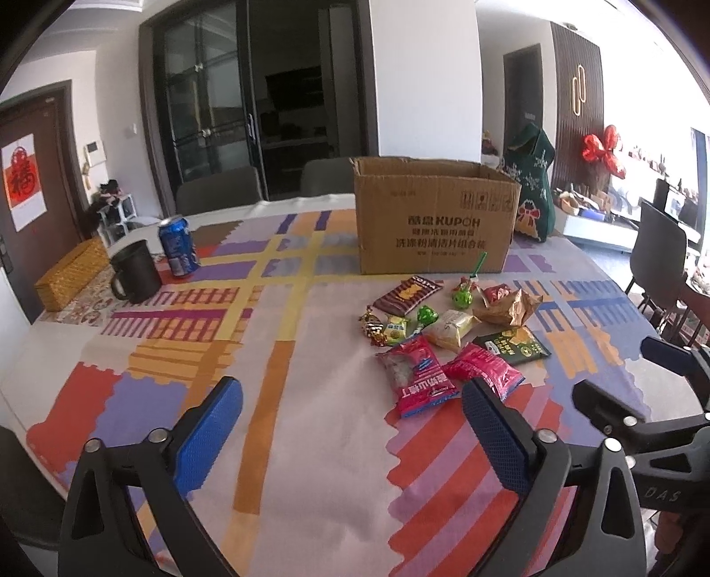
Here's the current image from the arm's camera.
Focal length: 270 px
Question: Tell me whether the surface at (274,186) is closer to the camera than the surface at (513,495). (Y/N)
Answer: N

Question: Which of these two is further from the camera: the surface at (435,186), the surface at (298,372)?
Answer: surface at (435,186)

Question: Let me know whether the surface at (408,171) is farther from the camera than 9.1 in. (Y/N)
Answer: Y

